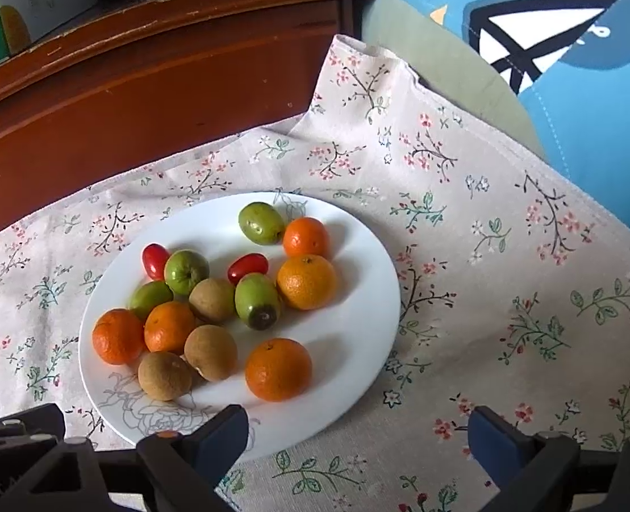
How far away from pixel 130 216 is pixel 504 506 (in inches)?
13.66

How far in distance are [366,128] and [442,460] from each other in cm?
29.1

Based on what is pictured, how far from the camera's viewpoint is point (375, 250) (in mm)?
271

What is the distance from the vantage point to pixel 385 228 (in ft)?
1.000

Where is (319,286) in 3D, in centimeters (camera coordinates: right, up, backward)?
(0.3, -1.7, -24.2)

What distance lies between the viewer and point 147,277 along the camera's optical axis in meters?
0.284

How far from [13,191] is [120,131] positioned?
0.125 m

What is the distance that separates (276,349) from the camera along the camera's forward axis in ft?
0.662

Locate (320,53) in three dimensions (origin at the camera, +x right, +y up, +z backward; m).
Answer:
(0.001, 0.193, -0.371)

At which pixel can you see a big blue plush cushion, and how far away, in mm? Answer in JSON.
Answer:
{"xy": [618, 78], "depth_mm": 144}

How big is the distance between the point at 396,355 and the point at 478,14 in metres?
0.213

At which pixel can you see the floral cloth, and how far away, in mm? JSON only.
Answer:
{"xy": [562, 294], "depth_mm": 204}

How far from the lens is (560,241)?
0.205 m

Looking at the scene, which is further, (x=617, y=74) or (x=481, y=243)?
(x=481, y=243)

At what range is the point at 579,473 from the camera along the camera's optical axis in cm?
6.7

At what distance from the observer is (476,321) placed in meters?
0.236

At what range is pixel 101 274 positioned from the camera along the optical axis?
0.304 m

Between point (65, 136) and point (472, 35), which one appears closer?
point (472, 35)

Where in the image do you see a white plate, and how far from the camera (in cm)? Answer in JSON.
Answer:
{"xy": [363, 294], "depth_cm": 25.2}

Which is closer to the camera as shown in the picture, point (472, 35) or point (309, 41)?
point (472, 35)
